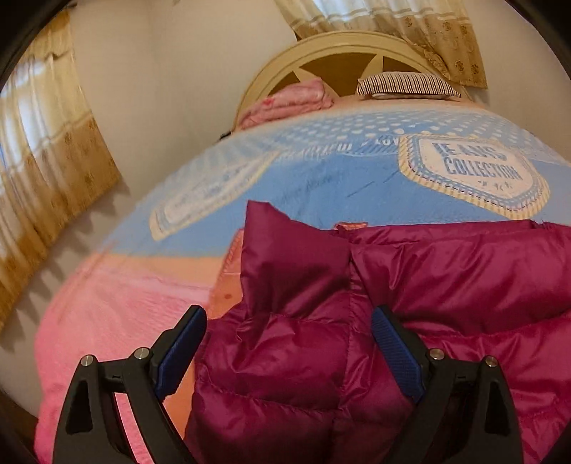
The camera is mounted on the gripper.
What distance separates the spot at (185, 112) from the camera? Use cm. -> It's 165.1 cm away.
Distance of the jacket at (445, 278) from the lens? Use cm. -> It's roughly 8.7 cm from the lens.
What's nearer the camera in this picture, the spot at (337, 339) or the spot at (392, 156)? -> the spot at (337, 339)
